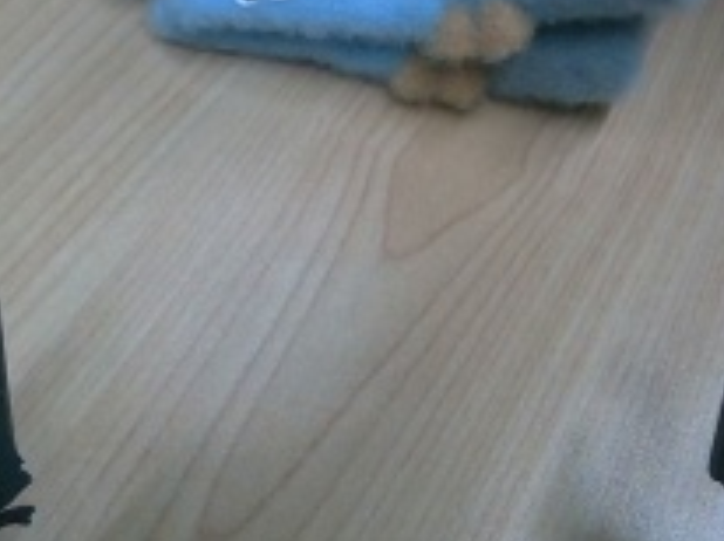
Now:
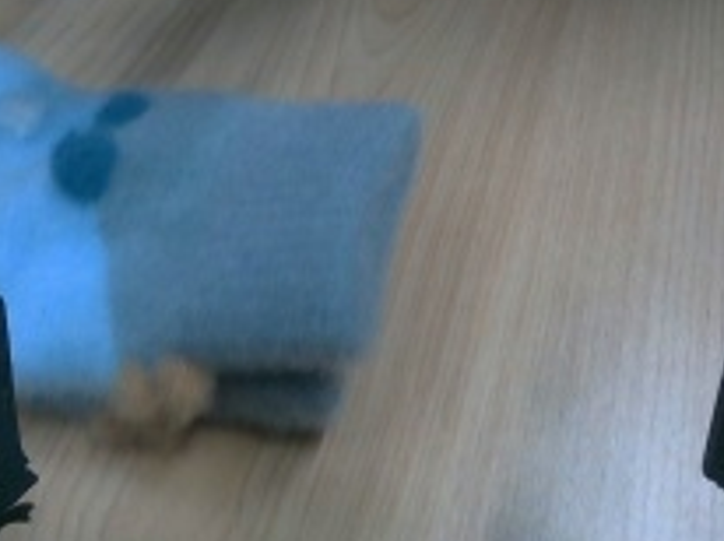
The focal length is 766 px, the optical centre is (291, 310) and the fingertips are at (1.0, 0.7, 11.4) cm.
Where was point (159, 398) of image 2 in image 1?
[481, 33]
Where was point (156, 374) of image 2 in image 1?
[481, 11]
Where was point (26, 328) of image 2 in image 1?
out of view
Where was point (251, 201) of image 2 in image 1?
out of view
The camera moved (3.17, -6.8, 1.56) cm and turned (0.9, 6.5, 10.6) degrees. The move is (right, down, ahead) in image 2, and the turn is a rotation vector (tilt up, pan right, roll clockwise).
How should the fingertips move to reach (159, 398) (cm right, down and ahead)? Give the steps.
In image 1: (481, 33)
Lens distortion: small
Without the rotation = (481, 33) rotated by (-0.9, -6.5, -10.6) degrees = (339, 30)
Parallax in y = 30 − 398 = -368 px
Pixels from centre = 30 − 310 = -280 px
Depth = (focal length × move down − pixels from centre × move ahead) ÷ parallax = (766 × (-6.8) − (-280) × 1.56) ÷ (-368) = (-5208.8 − (-436.8)) ÷ (-368) = -4772 ÷ (-368) = 13.0 cm
Right of the camera = (x − centre x) × depth ÷ focal length = (159 − 291) × 13.0 ÷ 766 = -2.2 cm
Down from the camera = (y − centre y) × depth ÷ focal length = (398 − 310) × 13.0 ÷ 766 = 1.5 cm
Offset = (right, down, depth) − fingertips = (-2.2, 1.5, 13.0) − (1.0, 0.7, 11.4) = (-3.2, 0.8, 1.6) cm
Between the fingers? maybe
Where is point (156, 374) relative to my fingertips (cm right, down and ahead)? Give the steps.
In image 1: (481, 11)
Lens distortion: small
Without the rotation = (481, 11) rotated by (-0.9, -6.5, -10.6) degrees = (335, 9)
Parallax in y = 9 − 374 = -365 px
Pixels from centre = 9 − 310 = -301 px
Depth = (focal length × move down − pixels from centre × move ahead) ÷ parallax = (766 × (-6.8) − (-301) × 1.56) ÷ (-365) = (-5208.8 − (-469.56)) ÷ (-365) = -4739.24 ÷ (-365) = 13.0 cm
Right of the camera = (x − centre x) × depth ÷ focal length = (156 − 291) × 13.0 ÷ 766 = -2.3 cm
Down from the camera = (y − centre y) × depth ÷ focal length = (374 − 310) × 13.0 ÷ 766 = 1.1 cm
Offset = (right, down, depth) − fingertips = (-2.3, 1.1, 13.0) − (1.0, 0.7, 11.4) = (-3.3, 0.4, 1.6) cm
Between the fingers? maybe
